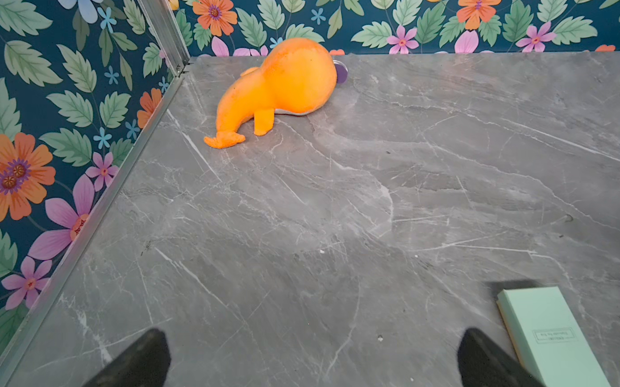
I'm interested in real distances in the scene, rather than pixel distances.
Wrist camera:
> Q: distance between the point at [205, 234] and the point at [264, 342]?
~14.4 cm
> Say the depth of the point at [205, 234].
~38.4 cm
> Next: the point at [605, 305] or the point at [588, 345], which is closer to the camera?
the point at [588, 345]
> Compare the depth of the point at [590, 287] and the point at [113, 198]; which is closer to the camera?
the point at [590, 287]
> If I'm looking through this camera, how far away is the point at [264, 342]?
~31.0 cm
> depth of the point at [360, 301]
~32.2 cm
